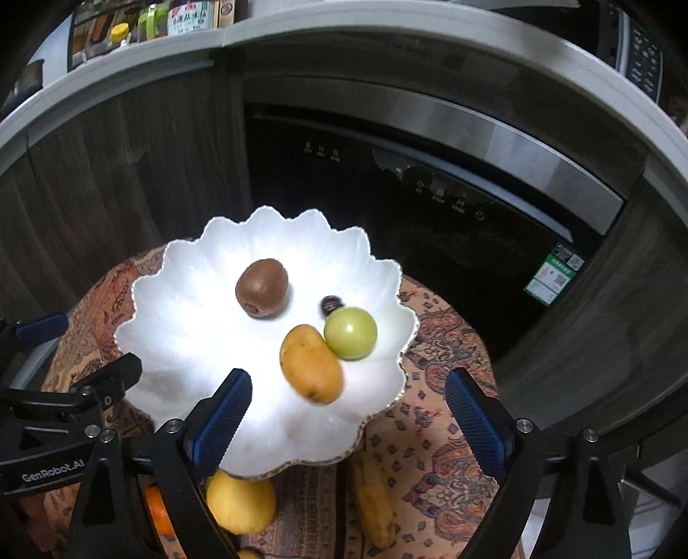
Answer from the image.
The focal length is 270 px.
Can you tell whether the small banana is farther from the camera or closer to it than the kiwi? Answer: closer
With the mango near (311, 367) as the fixed target, is the patterned cloth near (440, 489) moved down or up in the image? Answer: up
Compared with the patterned cloth near (440, 489), is the mango on the right or the left in the picture? Answer: left
If the robot picked up the kiwi, which horizontal direction would it need to carry it to reach the small banana? Answer: right
The direction from the green fruit near (349, 327) to the small banana in the image: down or up? Answer: down
